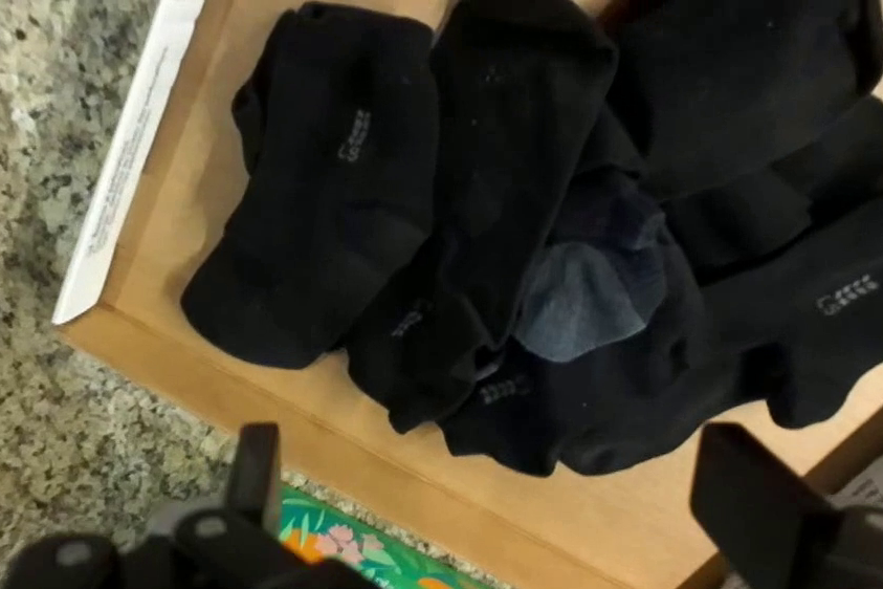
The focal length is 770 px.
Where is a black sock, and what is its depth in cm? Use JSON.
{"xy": [332, 216], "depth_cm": 35.6}
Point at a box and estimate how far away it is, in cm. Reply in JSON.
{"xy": [593, 541], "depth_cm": 45.3}
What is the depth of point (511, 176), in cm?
32.7
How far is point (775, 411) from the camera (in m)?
0.378
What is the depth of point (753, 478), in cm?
13.8
